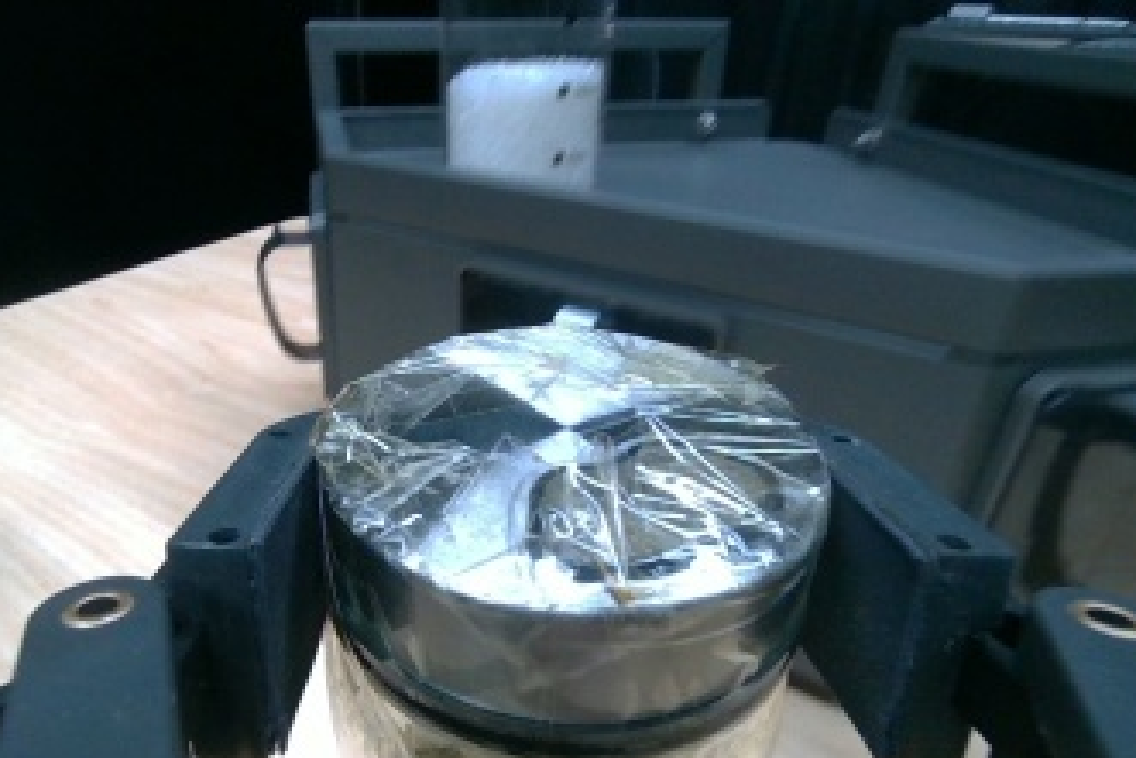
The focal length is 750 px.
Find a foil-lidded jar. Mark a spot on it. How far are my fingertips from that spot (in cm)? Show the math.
Where the fingertips would meet: at (545, 455), depth ≈ 11.2 cm
Foil-lidded jar: at (574, 481), depth ≈ 8.1 cm
Forward = object depth - fingertip depth = 8.1 - 11.2 = -3.1 cm
Right of the fingertips ≈ 0.1 cm
Down from the fingertips ≈ 0.1 cm
Straight-line distance = √(forward² + right² + down²) = √((-3.1)² + 0.1² + 0.1²) = 3.1 cm
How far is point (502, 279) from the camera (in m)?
0.21
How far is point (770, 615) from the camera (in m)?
0.07
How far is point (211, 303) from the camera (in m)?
0.49
